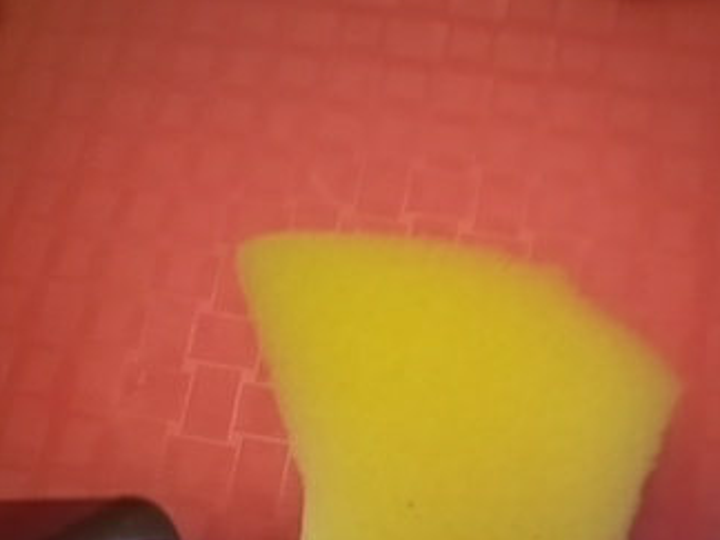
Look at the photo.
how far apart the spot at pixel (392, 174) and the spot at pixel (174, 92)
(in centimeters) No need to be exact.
4cm
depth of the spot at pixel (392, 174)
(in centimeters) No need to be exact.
10cm
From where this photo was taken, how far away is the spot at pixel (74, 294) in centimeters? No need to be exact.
11cm
